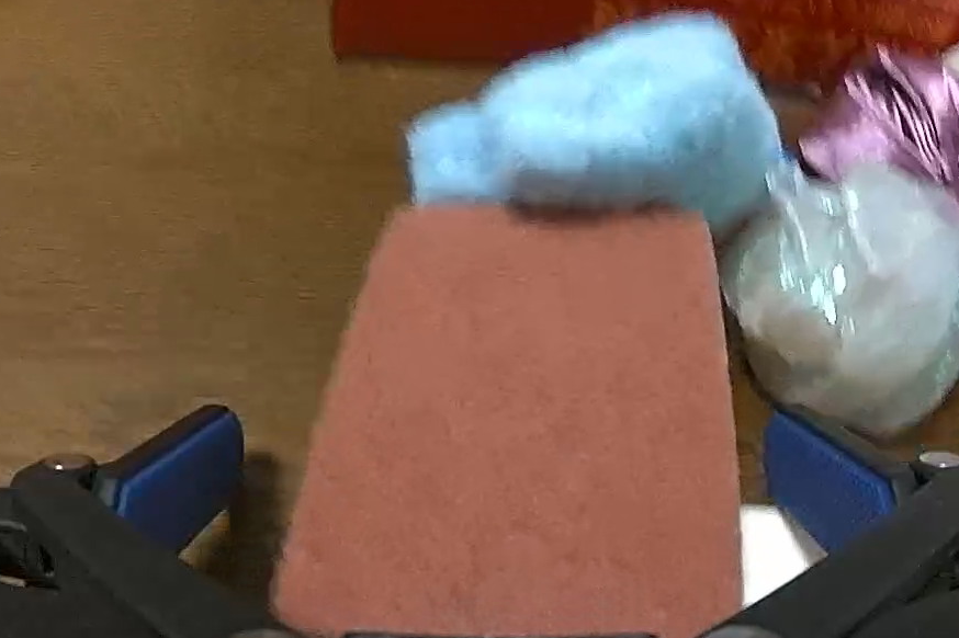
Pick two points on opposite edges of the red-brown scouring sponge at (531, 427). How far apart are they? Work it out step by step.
Physical size ≈ 6.6 cm
Edge pixels: (318, 417), (734, 438)
Apparent size = sqrt((734 - 318)^2 + (438 - 417)^2) = 417 px
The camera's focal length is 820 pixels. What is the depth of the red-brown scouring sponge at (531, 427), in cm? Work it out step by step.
Distance = focal length * physical size / apparent size = 820 * 6.6 / 417 = 13.0 cm
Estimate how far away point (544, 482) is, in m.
0.12
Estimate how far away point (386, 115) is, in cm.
25.7
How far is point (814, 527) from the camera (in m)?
0.12
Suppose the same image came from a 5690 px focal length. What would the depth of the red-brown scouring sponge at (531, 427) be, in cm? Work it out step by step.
Distance = focal length * physical size / apparent size = 5690 * 6.6 / 417 = 90.1 cm
